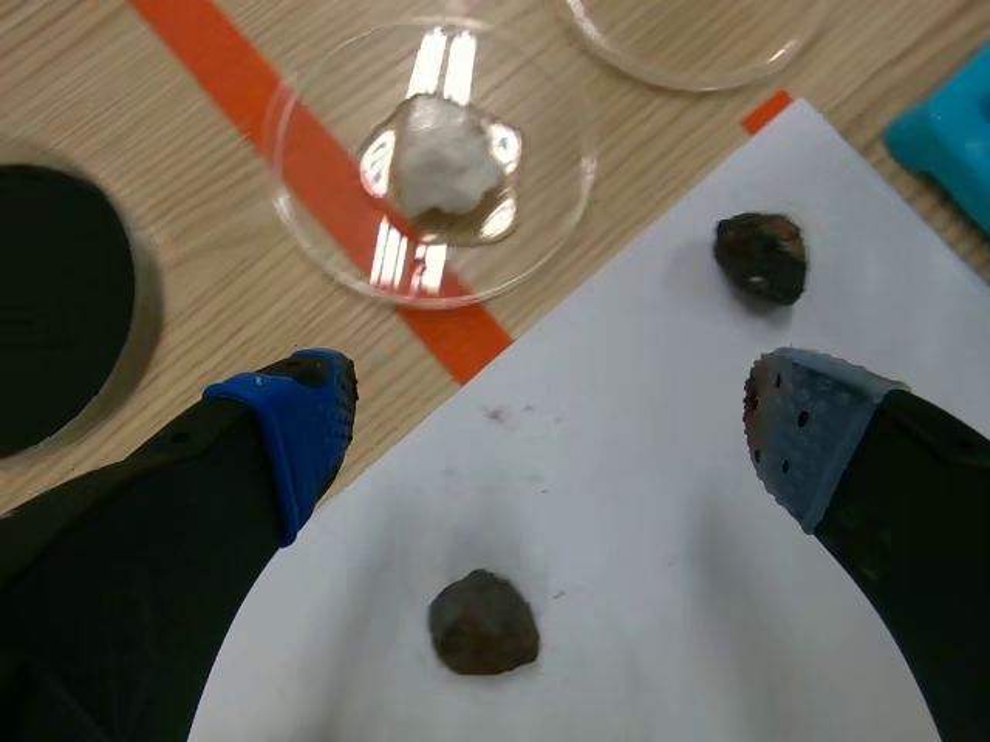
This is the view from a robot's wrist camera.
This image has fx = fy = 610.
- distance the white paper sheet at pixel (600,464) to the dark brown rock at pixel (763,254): 6.9 cm
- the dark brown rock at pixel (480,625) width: 2.4 cm
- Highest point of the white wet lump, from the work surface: 1.5 cm
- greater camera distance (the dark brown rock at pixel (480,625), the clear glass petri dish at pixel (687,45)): the clear glass petri dish
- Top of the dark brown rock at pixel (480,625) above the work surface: 1.9 cm
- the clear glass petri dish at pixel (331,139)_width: 9.0 cm
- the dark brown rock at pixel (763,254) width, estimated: 2.3 cm
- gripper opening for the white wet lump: 2.5 cm
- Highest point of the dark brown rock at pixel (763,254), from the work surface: 2.1 cm
